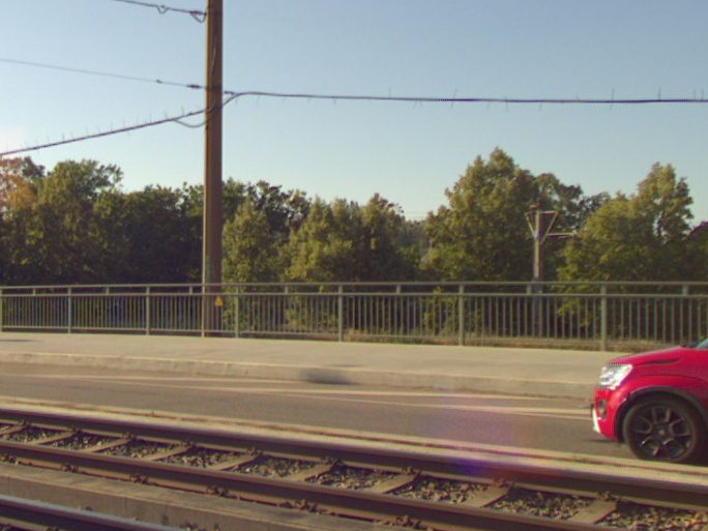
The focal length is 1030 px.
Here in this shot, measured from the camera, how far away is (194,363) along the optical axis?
18483mm

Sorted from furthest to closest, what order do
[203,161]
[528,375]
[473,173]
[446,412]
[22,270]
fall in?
[473,173], [22,270], [203,161], [528,375], [446,412]

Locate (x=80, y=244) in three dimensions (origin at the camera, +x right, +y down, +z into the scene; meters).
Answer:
(-17.08, -1.25, 63.56)

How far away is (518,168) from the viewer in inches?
2636

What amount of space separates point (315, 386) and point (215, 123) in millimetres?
9672

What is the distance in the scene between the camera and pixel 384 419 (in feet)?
40.2

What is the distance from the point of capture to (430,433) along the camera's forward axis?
36.6ft

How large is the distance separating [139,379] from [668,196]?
5784 centimetres

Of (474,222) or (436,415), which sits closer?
(436,415)

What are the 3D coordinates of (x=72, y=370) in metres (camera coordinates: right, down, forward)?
(-5.40, 2.00, 19.57)

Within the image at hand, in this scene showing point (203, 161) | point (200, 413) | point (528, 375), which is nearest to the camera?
point (200, 413)

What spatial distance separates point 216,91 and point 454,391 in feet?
36.8

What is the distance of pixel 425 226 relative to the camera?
67959mm

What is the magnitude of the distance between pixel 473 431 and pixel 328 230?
53635 millimetres

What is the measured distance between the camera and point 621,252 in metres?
70.2

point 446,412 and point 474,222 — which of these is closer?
point 446,412

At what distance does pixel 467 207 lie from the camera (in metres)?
66.6

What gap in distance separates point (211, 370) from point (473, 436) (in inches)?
316

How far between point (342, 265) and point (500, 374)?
4736 centimetres

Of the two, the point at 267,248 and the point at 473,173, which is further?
the point at 473,173

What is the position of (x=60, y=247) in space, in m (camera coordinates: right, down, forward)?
(-17.43, -1.02, 60.30)

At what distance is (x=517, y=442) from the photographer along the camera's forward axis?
1068 cm

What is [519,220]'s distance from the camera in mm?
69245
